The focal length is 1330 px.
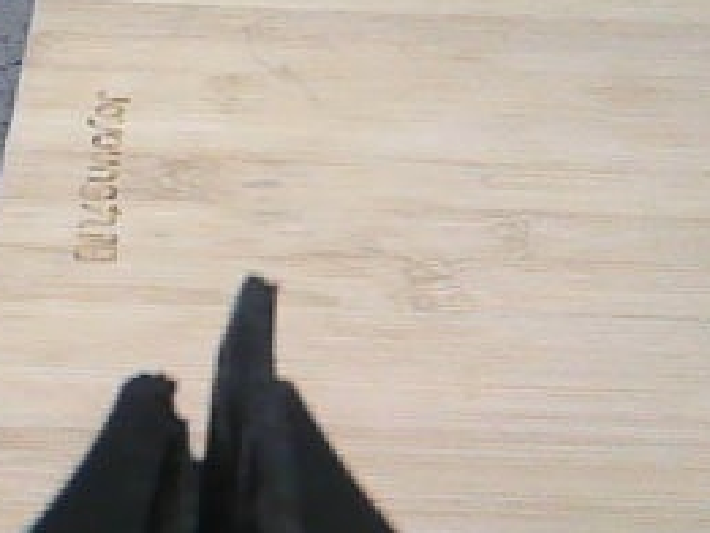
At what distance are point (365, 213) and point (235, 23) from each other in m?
0.092

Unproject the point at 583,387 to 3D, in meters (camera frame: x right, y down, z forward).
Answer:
(0.049, 0.026, 0.299)

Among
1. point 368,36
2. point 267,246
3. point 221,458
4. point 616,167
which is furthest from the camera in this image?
point 368,36

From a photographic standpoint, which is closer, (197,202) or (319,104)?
(197,202)

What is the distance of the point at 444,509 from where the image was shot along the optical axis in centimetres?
27.0

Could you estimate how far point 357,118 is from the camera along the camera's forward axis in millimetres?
364

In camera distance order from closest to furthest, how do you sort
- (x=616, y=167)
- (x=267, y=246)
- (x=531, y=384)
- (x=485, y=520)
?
(x=485, y=520), (x=531, y=384), (x=267, y=246), (x=616, y=167)

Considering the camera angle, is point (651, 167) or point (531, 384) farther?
point (651, 167)

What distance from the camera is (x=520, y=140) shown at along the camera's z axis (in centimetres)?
36.5

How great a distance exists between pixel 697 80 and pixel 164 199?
16.6 cm

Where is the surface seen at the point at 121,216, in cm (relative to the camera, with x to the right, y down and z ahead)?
(-5.7, -1.2, 32.3)

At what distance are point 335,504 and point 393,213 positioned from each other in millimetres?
241

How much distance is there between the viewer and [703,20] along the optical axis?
0.423 m

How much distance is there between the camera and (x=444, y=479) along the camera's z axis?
0.902 ft

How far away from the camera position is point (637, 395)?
29.9cm

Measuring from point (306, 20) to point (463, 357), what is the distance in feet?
0.463

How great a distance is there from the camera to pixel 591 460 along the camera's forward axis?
0.284m

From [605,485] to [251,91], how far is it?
0.150m

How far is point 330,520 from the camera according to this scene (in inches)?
3.70

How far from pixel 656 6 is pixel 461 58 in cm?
7.4

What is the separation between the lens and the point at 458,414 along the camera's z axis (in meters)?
0.288

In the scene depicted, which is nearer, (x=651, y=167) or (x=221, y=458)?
(x=221, y=458)

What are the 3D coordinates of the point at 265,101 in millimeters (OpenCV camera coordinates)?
(-25, -45, 366)
